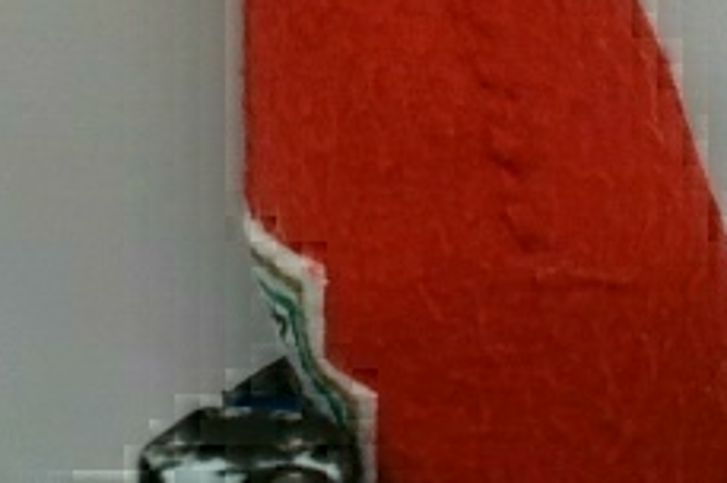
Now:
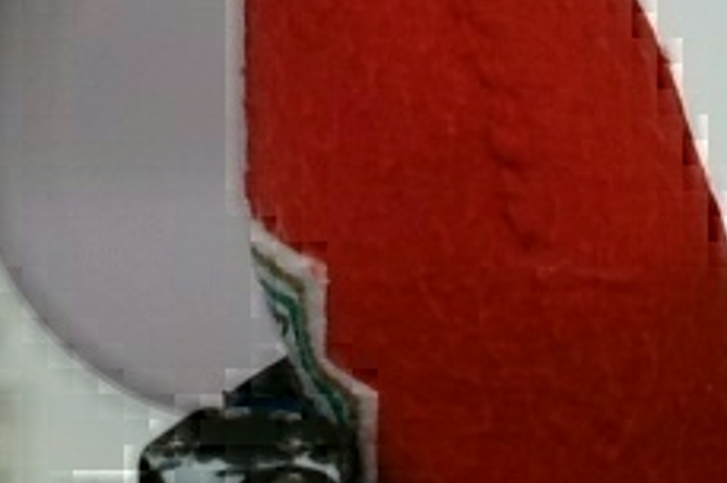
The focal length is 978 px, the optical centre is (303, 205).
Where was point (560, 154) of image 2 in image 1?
moved
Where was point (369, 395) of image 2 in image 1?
moved
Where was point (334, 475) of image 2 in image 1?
on the gripper
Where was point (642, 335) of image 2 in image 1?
moved
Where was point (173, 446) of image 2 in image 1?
on the gripper
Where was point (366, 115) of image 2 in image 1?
moved
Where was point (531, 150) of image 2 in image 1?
moved
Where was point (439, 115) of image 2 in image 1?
moved
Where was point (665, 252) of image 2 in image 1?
moved
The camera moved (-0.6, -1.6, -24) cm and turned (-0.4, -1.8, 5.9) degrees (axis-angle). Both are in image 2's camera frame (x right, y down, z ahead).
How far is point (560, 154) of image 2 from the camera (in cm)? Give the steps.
Match in image 1: it moved, so can't triangulate
Depth by eye: about 12.2 cm
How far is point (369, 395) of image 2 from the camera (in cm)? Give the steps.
Match in image 1: it moved, so can't triangulate
Depth by eye: about 12.1 cm
